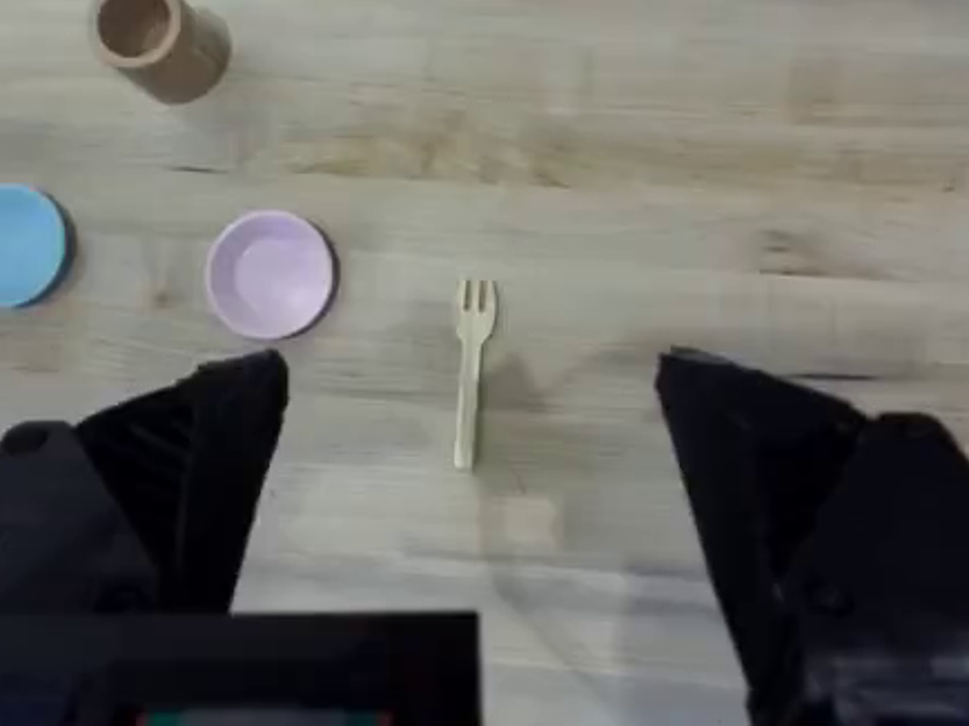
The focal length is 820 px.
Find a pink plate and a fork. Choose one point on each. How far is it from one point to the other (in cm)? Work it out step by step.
Pink plate: pixel (270, 257), depth ≈ 50.2 cm
Fork: pixel (480, 290), depth ≈ 49.3 cm
Gap in the image plane ≈ 13.1 cm
Depth gap = 50.2 − 49.3 = 0.9 cm
Total distance = √(gap in the image plane² + depth gap²) = √(13.1² + 0.9²) = 13.1 cm
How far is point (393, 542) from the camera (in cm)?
48.4
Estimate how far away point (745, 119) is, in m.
0.490
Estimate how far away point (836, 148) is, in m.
0.483
